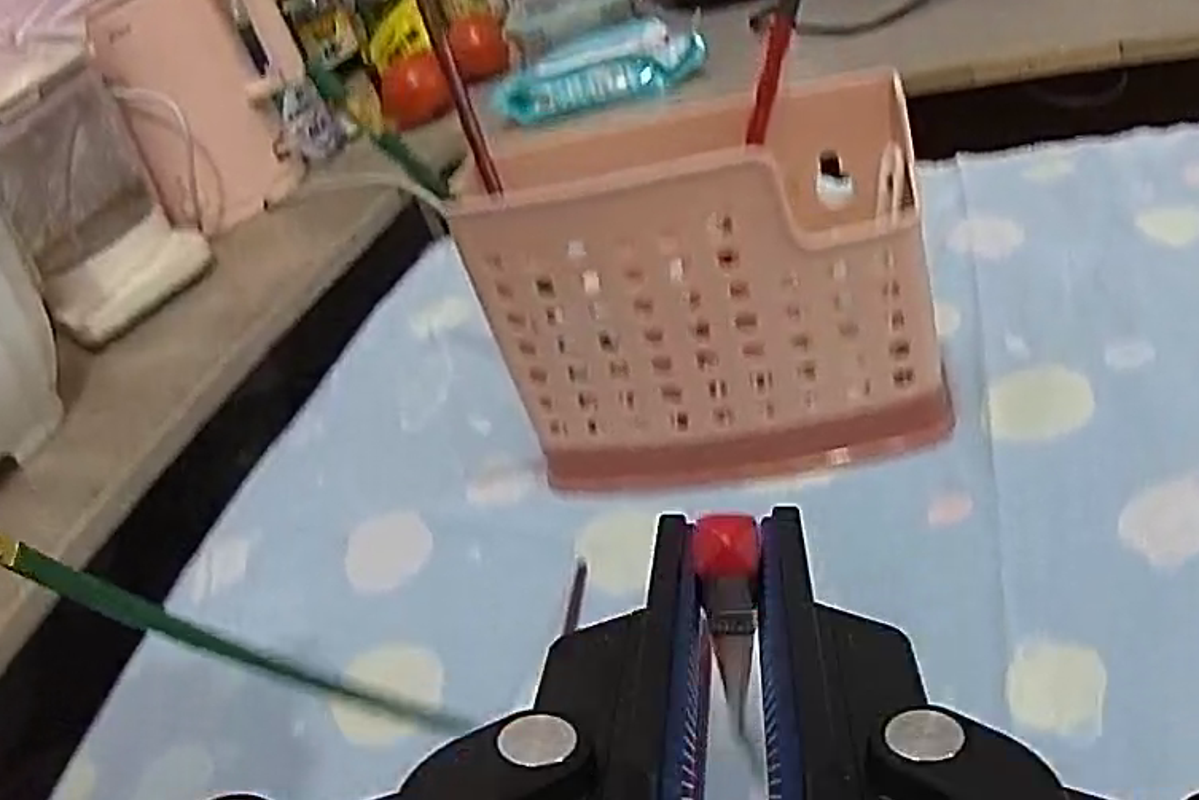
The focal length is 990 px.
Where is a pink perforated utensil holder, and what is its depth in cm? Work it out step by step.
Position in the image: (704, 306)
Endpoints: (490, 326), (924, 256)
Span in pixels = sqrt((924 - 490)**2 + (326 - 256)**2) = 440 px
True span ~ 17.9 cm
Distance = focal length * true span / span in pixels = 990 * 17.9 / 440 = 40.3 cm
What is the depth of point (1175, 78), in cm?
76.4
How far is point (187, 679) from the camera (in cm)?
38.8
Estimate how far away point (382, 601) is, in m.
0.41
